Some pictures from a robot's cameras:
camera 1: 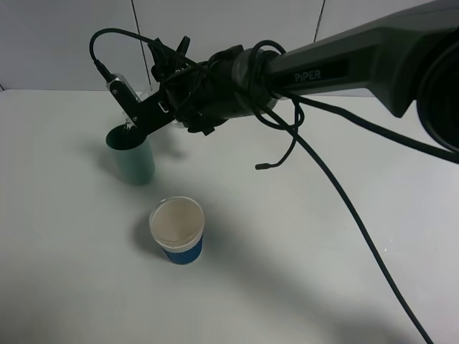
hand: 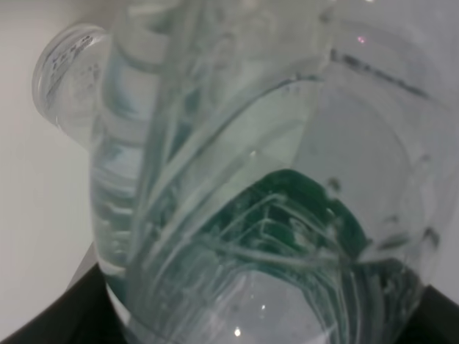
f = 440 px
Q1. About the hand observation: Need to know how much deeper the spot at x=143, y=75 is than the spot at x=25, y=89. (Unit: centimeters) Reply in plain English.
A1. Depth-wise, the spot at x=143, y=75 exceeds the spot at x=25, y=89 by 3.4 cm.

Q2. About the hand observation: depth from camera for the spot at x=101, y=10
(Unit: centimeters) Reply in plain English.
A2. The depth of the spot at x=101, y=10 is 20.6 cm.

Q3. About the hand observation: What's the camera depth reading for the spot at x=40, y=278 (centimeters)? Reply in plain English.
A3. The camera's distance to the spot at x=40, y=278 comes out to 28.2 cm.

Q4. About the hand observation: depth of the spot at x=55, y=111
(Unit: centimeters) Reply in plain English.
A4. The camera's distance to the spot at x=55, y=111 comes out to 21.2 cm.

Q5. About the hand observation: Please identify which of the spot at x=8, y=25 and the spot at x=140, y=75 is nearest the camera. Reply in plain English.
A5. Looking at the spot at x=8, y=25 and the spot at x=140, y=75, what sits nearer the lens is the spot at x=8, y=25.

